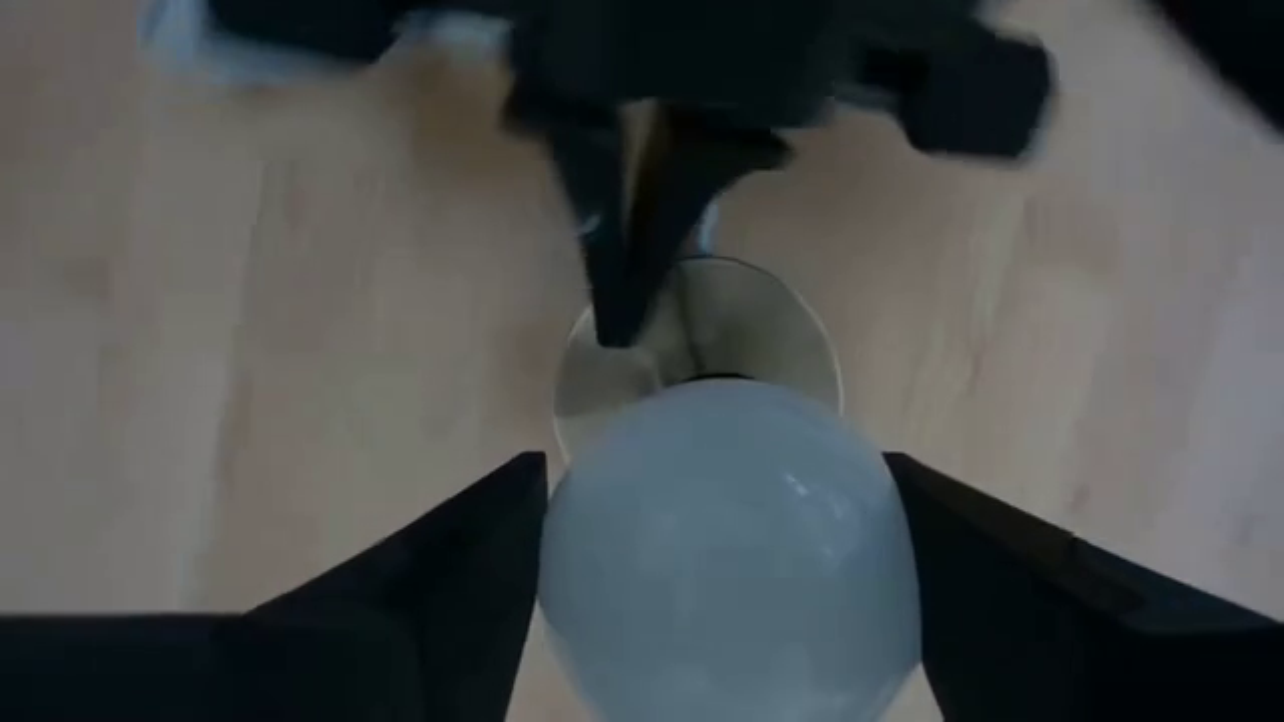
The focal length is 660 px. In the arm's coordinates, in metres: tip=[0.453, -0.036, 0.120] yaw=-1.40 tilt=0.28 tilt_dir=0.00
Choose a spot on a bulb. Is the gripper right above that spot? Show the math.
Bulb: pixel (723, 510)
Going straight down, the gripper lands at: (707, 475)
Error right in the picture ~ -0.001 m
Error up in the picture ~ 0.001 m
Picture right, in the arm's axes = (cos(yaw), sin(yaw)) = (cos(-1.40), sin(-1.40)) = (0.170, -0.985)
Picture up, in the arm's axes = (-sin(yaw), cos(yaw)) = (0.985, 0.170)
Move = error right * picture right + error up * picture up = -0.001 * (0.170, -0.985) + 0.001 * (0.985, 0.170) = (0.001, 0.001) m
Goal = tip + move = (0.453, -0.036) + (0.001, 0.001) = (0.454, -0.035) m
Length of the move = sqrt(0.001**2 + 0.001**2) = 0.001 m
Lined up (within 0.02 m)? 0.001 < 0.02, so yes
